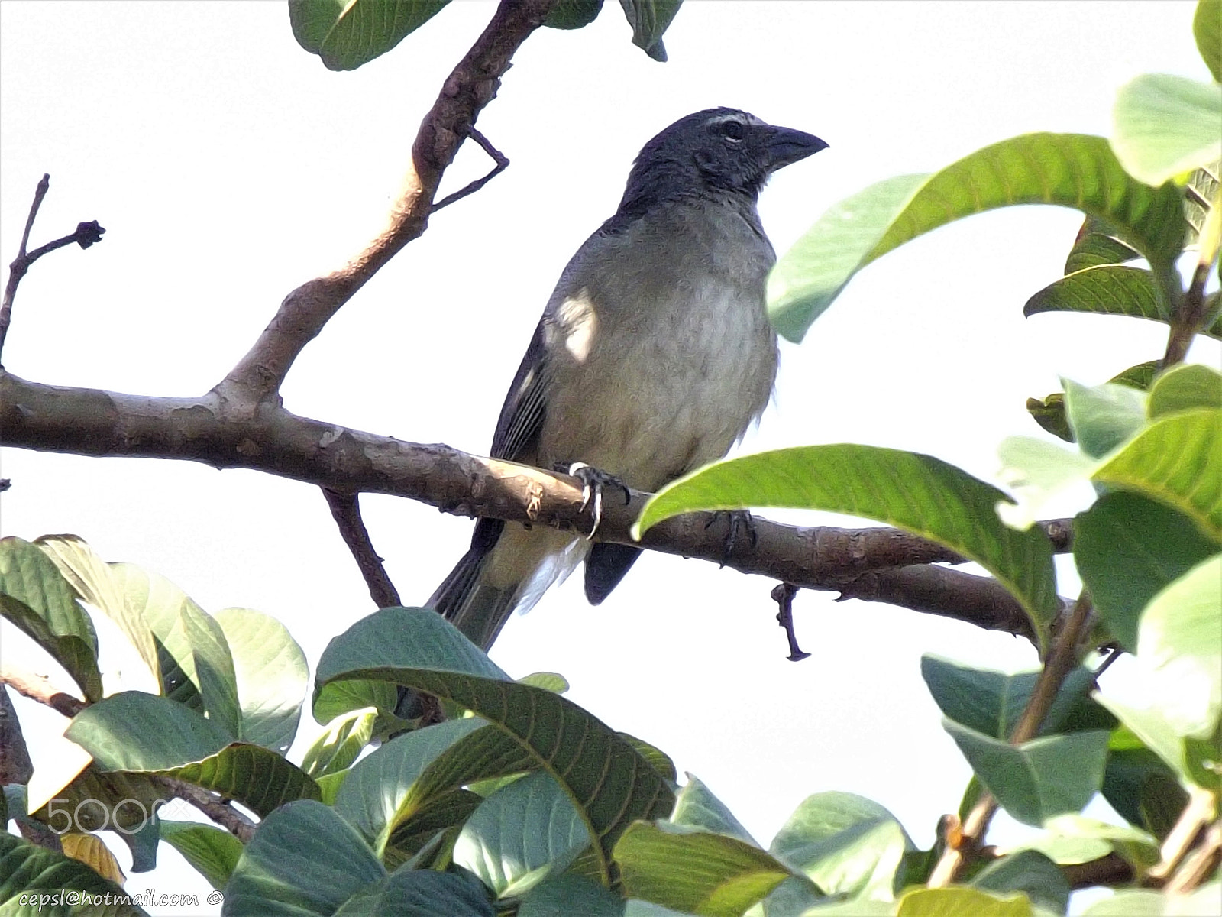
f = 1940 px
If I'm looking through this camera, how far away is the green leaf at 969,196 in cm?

~56.7 cm.

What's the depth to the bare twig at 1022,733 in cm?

~56.8 cm.

